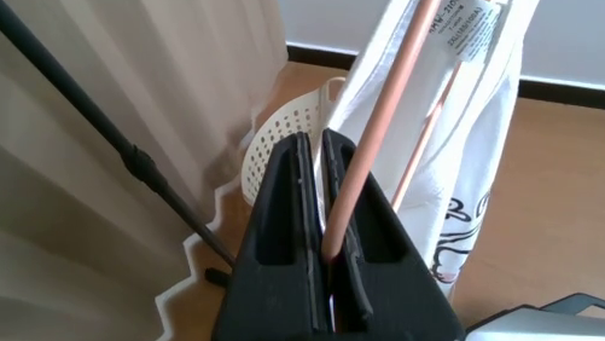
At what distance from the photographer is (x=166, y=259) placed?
112.1 cm

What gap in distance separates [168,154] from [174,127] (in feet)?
0.239

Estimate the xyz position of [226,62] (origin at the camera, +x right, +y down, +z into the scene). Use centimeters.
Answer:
(-23.5, -33.2, 118.6)

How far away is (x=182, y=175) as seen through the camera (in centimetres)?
112.2

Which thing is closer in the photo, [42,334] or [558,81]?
[42,334]

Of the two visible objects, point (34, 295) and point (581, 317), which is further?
point (581, 317)

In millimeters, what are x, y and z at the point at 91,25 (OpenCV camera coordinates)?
(-394, -269, 703)

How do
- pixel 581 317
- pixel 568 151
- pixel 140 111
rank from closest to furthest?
1. pixel 140 111
2. pixel 581 317
3. pixel 568 151

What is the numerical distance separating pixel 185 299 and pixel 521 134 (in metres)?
1.247

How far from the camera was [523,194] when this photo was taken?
4.167 feet

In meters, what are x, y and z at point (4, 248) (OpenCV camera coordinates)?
(-0.509, 0.133, 0.643)

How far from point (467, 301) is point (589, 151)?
0.657 m

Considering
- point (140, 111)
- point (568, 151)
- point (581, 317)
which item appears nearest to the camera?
point (140, 111)

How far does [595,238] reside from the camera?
1.167 m

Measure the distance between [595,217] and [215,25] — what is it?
1.241 meters

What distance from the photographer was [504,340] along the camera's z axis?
108.0cm

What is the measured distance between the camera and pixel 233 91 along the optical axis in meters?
1.285

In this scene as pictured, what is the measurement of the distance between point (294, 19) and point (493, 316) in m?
1.193

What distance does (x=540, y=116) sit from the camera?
1405 millimetres

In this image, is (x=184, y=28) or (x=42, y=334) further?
(x=184, y=28)

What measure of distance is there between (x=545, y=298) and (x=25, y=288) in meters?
1.249

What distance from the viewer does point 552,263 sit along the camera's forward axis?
1151 mm

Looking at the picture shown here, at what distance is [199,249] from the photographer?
1.302 metres
